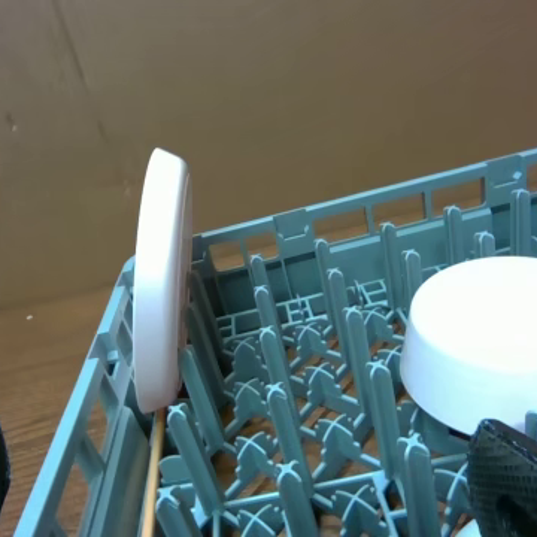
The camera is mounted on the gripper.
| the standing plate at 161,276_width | 0.030m |
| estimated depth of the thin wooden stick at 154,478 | 0.303m |
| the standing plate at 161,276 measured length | 0.161m |
